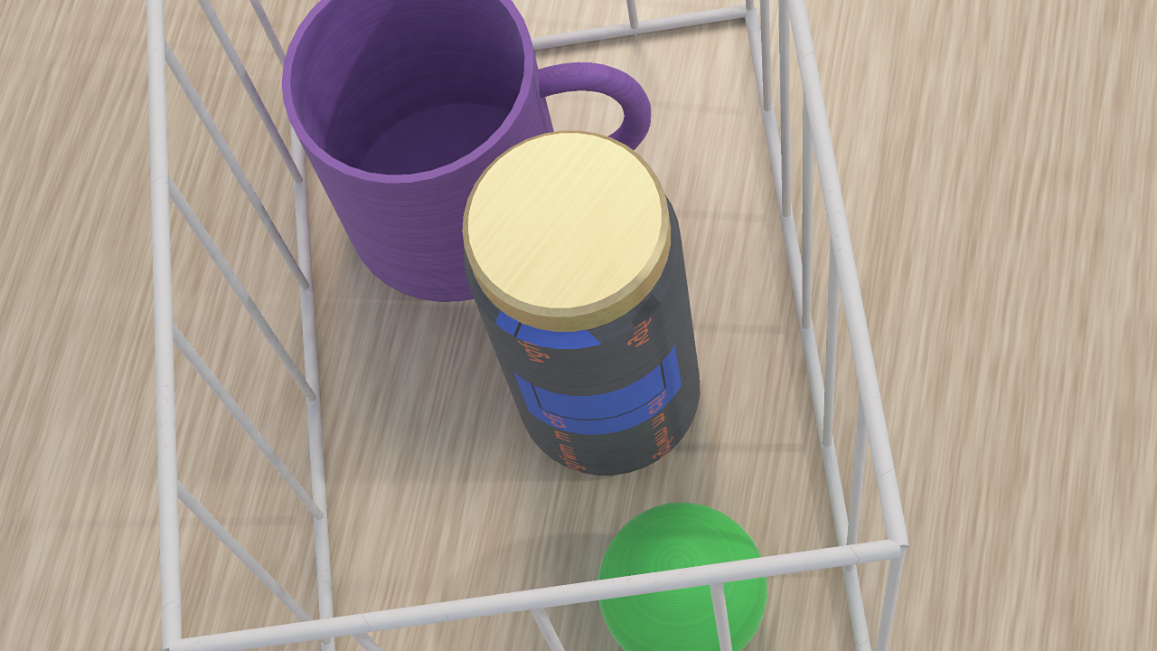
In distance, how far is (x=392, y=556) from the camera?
0.671 m

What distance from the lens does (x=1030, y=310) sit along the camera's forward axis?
2.236 feet

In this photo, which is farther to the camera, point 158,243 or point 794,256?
point 794,256

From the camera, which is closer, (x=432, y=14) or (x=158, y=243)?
(x=158, y=243)

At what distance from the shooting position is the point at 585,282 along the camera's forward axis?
1.786 feet

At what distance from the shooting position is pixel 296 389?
27.59 inches

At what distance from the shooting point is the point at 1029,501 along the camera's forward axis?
654 millimetres

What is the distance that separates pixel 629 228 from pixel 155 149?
0.451 feet

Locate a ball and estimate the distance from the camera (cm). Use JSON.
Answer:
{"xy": [686, 608], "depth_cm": 59.8}

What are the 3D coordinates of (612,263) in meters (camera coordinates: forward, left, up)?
(0.546, -0.010, 0.018)

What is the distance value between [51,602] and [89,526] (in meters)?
0.030

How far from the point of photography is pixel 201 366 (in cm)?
53.8

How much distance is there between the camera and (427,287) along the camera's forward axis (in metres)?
0.698

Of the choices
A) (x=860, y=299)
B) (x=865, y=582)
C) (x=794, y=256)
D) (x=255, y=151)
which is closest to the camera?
(x=860, y=299)

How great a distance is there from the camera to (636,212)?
551mm

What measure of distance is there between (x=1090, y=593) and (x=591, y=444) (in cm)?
17.8

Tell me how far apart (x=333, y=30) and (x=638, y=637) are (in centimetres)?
23.8

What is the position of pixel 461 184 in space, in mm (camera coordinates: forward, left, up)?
(628, 39, 47)
